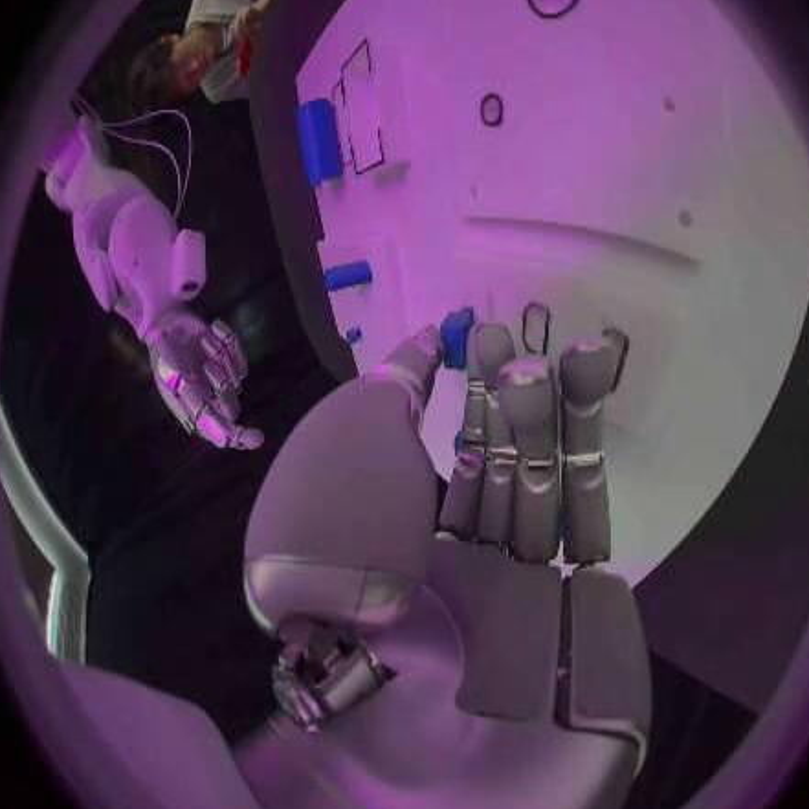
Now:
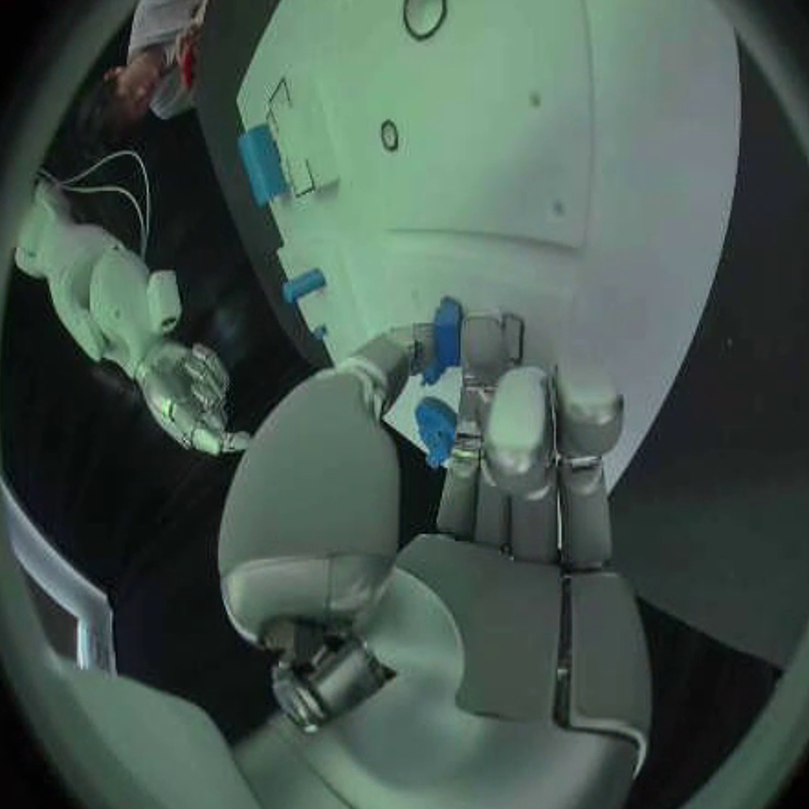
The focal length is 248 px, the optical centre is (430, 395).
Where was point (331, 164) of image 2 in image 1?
[403, 144]
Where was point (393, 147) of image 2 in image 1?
[495, 123]
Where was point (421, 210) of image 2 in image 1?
[520, 195]
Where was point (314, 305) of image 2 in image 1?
[352, 303]
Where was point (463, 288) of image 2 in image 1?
[555, 294]
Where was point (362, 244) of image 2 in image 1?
[427, 236]
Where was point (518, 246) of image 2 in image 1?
[631, 253]
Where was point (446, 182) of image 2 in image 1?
[560, 167]
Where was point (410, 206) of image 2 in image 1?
[505, 190]
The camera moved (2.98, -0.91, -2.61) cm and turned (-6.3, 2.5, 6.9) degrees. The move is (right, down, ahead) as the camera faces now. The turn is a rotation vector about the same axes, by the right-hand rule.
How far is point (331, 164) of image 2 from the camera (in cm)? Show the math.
Same point in image 1: (403, 144)
Lens distortion: too large to triangulate
Depth by eye ≈ 12.9 cm
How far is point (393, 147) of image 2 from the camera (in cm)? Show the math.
Same point in image 1: (495, 123)
Lens distortion: too large to triangulate
Depth by eye ≈ 9.5 cm
